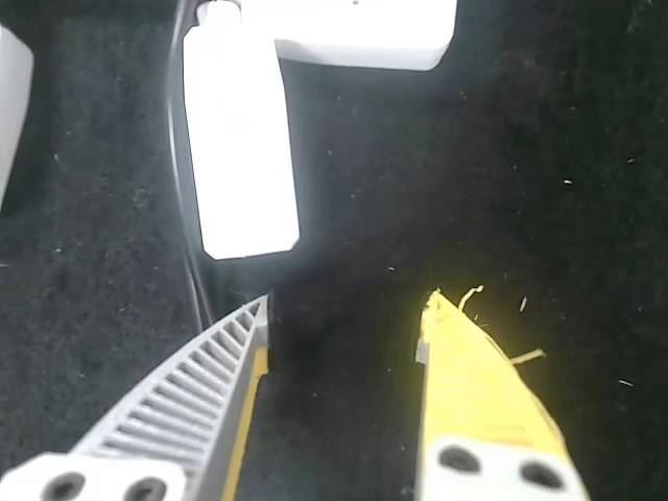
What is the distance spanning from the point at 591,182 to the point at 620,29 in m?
0.04

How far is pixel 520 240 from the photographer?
132 millimetres

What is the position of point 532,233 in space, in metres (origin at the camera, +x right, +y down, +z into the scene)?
(0.058, -0.003, 0.132)

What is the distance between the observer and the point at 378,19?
0.350 feet

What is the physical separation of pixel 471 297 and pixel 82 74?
0.403ft

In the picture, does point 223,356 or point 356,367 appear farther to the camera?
point 356,367

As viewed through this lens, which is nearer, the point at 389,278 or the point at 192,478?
the point at 192,478

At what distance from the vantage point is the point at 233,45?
10.2 centimetres

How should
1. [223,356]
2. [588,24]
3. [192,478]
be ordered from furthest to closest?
[588,24] > [223,356] > [192,478]

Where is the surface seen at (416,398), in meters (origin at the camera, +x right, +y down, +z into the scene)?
(0.027, 0.044, 0.135)

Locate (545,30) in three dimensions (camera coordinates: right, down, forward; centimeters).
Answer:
(6.0, -5.7, 12.9)

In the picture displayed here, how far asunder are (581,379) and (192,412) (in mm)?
108

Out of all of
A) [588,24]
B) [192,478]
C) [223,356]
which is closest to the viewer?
[192,478]

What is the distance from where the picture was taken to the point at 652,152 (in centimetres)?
13.1

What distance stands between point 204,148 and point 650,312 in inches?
5.04

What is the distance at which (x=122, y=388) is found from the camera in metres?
0.14

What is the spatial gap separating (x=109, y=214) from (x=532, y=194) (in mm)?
117

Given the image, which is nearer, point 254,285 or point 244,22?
point 244,22

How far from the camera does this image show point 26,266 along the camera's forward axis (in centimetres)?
13.2

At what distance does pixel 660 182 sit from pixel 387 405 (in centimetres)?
9.8

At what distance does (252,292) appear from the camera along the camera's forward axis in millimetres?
133

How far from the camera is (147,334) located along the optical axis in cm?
13.4

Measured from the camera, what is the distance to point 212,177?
103 millimetres
